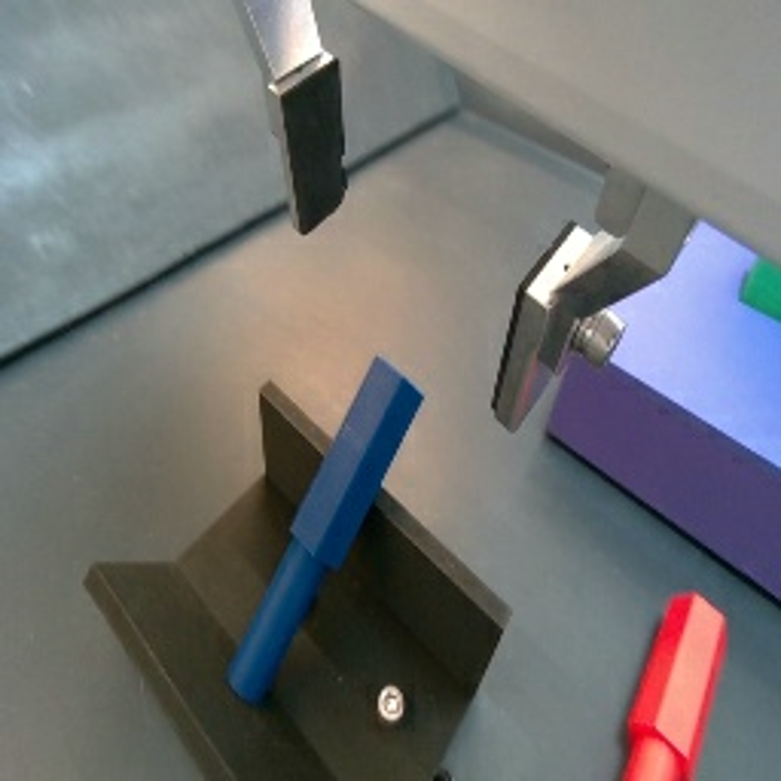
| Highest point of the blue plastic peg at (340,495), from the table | 8.3 cm. |
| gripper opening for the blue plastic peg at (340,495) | 2.1 cm. |
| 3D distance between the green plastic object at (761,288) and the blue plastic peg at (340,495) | 25.8 cm. |
